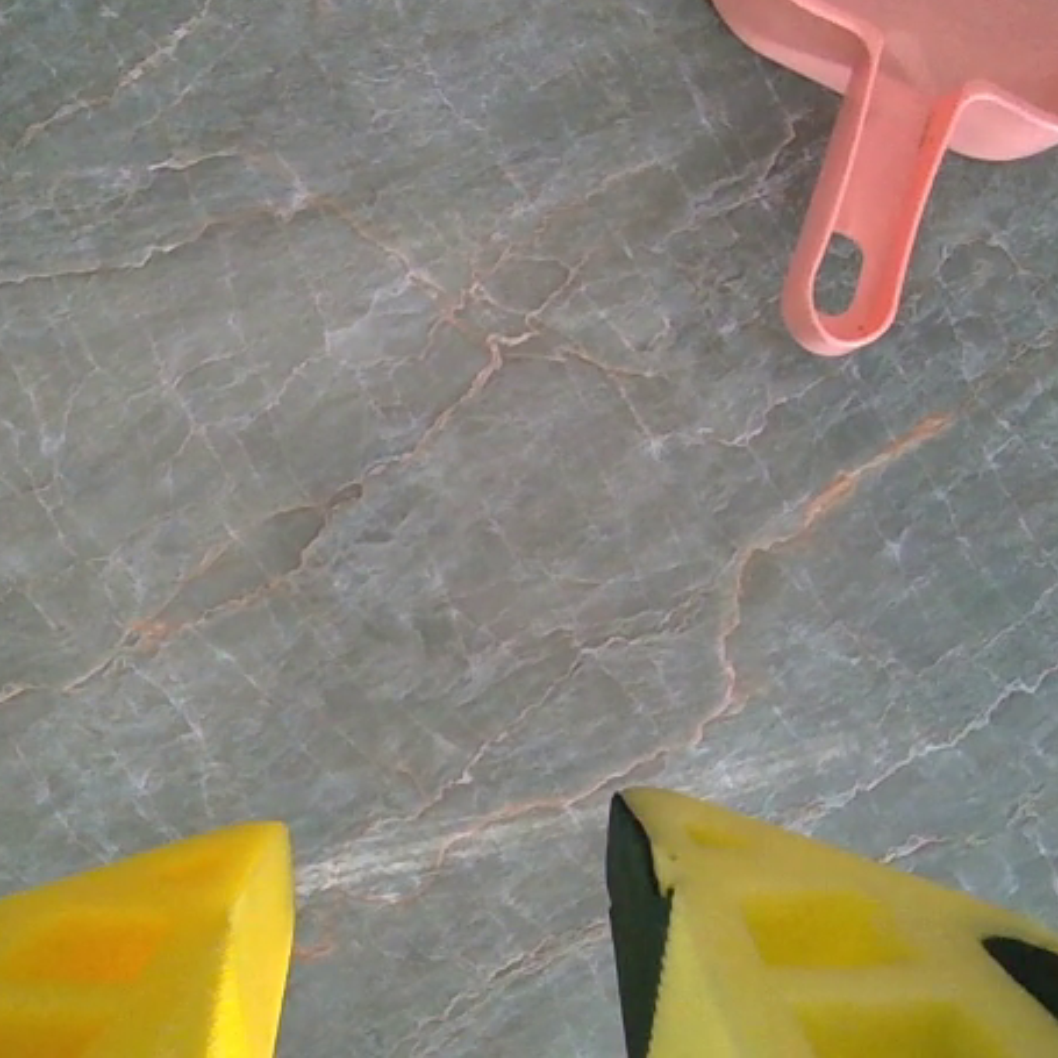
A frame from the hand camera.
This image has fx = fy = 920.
How wide is the dustpan handle at 891,138, for grasping purposes?
(a) 0.025 m (b) 0.013 m (c) 0.052 m
=> (a) 0.025 m
Guess how far the dustpan handle at 891,138 is from the lens.
(a) 0.232 m (b) 0.131 m
=> (a) 0.232 m
What's the z-distance of the pink dustpan at 973,47 from the camera?
(a) 0.377 m (b) 0.260 m
=> (b) 0.260 m
Say how far the pink dustpan at 973,47 is from the dustpan handle at 891,138.
(a) 0.101 m (b) 0.021 m (c) 0.060 m (d) 0.036 m
=> (c) 0.060 m
